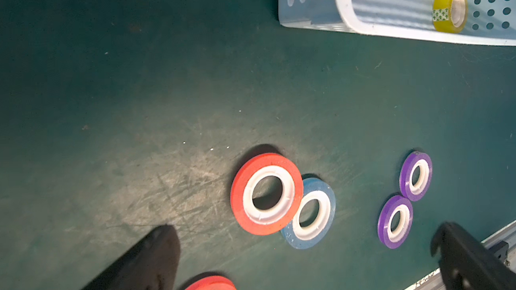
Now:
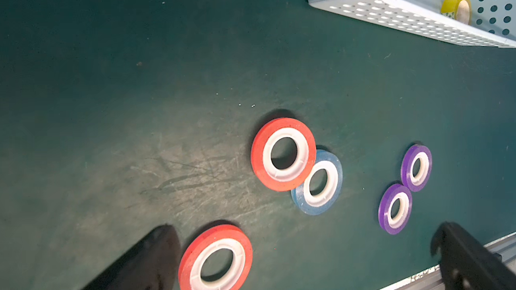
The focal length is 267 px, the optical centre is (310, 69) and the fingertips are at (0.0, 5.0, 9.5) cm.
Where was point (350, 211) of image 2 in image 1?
[347, 233]
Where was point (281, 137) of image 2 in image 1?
[262, 177]
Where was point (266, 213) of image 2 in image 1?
[254, 254]
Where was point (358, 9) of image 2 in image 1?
[335, 28]
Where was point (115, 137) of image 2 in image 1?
[66, 212]
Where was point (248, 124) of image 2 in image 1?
[225, 168]
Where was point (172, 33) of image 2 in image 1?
[121, 86]
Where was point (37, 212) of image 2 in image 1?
out of view
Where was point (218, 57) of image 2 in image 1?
[180, 102]
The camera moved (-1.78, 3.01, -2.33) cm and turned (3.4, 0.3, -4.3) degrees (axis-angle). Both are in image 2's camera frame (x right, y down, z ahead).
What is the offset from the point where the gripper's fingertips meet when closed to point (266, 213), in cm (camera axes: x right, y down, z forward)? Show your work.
In image 1: (254, 254)
Lens distortion: small
Corrected for the turn = (254, 254) rotated by (-3.4, -0.3, 4.3) degrees = (235, 274)
Disparity in y = 274 - 213 = 61 px
Pixels from centre = 274 - 69 = 205 px
Depth = (focal length * move down - pixels from centre * move ahead) / disparity = (267 * 3.01 - 205 * (-2.33)) / 61 = (803.67 - (-477.65)) / 61 = 1281.32 / 61 = 21.0 cm
Right of the camera ≈ -3.4 cm
Down from the camera ≈ 10.6 cm
From the fingertips = (right, down, depth) - fingertips = (-3.4, 10.6, 21.0) - (0.0, 5.0, 9.5) = (-3.4, 5.6, 11.5) cm
If I closed now, would that point be between the fingertips? no
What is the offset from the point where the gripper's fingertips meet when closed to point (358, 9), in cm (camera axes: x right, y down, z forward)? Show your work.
In image 1: (335, 28)
Lens distortion: small
Corrected for the turn = (335, 28) rotated by (-3.4, -0.3, 4.3) degrees = (336, 46)
Disparity in y = 46 - 9 = 37 px
Pixels from centre = 46 - 69 = -23 px
Depth = (focal length * move down - pixels from centre * move ahead) / disparity = (267 * 3.01 - (-23) * (-2.33)) / 37 = (803.67 - 53.59) / 37 = 750.08 / 37 = 20.3 cm
Right of the camera ≈ 3.6 cm
Down from the camera ≈ -4.3 cm
From the fingertips = (right, down, depth) - fingertips = (3.6, -4.3, 20.3) - (0.0, 5.0, 9.5) = (3.6, -9.3, 10.8) cm
If I closed now, would that point be between the fingertips? no
